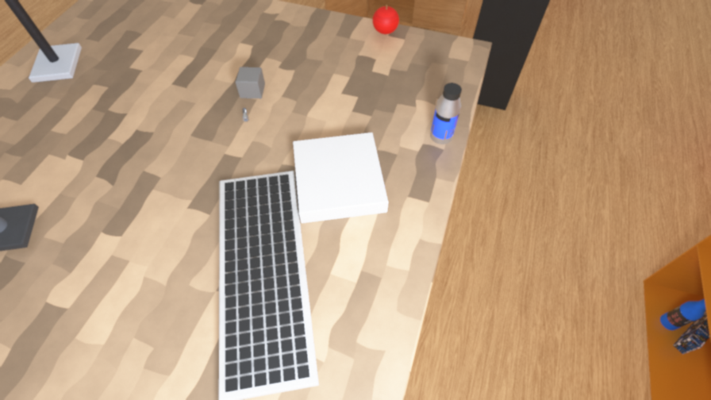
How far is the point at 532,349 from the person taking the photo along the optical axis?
1.510 m

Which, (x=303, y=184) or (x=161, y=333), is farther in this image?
(x=303, y=184)

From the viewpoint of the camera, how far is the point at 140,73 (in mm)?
915

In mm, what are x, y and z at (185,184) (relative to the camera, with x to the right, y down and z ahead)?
(-302, -27, 755)

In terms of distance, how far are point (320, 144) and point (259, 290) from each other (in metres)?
0.279

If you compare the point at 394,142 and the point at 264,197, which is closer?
the point at 264,197

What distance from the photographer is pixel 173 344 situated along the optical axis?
0.603 meters

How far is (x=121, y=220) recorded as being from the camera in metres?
0.715

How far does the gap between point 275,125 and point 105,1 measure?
62.7 centimetres

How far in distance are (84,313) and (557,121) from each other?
211.5 cm

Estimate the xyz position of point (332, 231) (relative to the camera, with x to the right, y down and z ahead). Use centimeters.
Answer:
(-3.7, 5.2, 70.3)

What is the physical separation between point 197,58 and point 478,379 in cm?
131.4

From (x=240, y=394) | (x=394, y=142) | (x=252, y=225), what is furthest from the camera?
(x=394, y=142)

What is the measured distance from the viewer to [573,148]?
2.012 m

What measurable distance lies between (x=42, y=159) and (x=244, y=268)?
468 millimetres

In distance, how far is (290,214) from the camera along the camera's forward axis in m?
0.700

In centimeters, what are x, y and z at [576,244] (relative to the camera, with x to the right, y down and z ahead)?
(90.2, 18.3, 173.6)

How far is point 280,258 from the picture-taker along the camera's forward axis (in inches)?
25.89

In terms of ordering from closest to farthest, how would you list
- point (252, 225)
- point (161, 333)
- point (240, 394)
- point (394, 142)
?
point (240, 394), point (161, 333), point (252, 225), point (394, 142)

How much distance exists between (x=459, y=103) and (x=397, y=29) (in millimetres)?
360

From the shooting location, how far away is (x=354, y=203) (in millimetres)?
693

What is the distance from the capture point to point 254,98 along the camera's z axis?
86.9 cm

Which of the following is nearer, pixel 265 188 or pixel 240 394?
pixel 240 394
